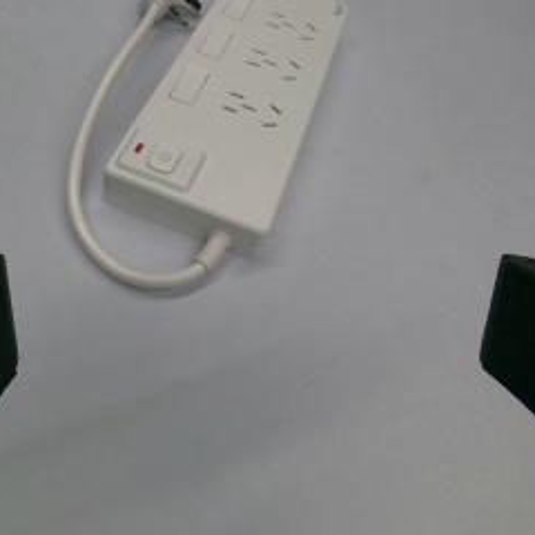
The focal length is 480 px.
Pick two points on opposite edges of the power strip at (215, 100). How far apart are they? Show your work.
Actual span ≈ 8.4 cm
Edge pixels: (164, 81), (304, 133)
Apparent span = √((304 − 164)² + (133 − 81)²) = 149 px
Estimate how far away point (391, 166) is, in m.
0.302
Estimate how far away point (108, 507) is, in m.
0.184
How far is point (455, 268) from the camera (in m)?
0.270
